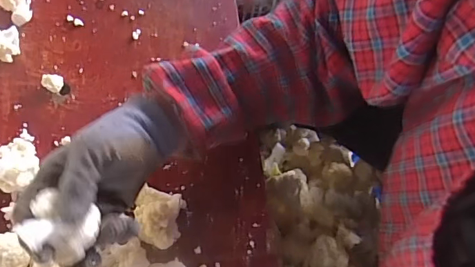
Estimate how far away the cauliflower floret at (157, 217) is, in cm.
47.7
